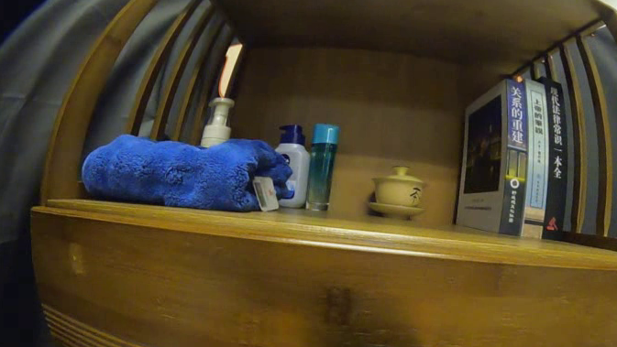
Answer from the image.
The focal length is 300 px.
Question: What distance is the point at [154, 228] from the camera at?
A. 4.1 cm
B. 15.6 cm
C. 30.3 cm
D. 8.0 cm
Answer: B.

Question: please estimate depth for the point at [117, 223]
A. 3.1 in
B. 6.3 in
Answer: B.

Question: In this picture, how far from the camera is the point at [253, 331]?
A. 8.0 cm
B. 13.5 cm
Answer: B.

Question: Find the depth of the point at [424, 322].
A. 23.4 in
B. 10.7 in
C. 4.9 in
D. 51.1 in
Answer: C.

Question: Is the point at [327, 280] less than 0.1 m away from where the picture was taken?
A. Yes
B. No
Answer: B.

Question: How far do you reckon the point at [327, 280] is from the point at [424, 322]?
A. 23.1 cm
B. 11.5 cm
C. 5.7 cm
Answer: C.

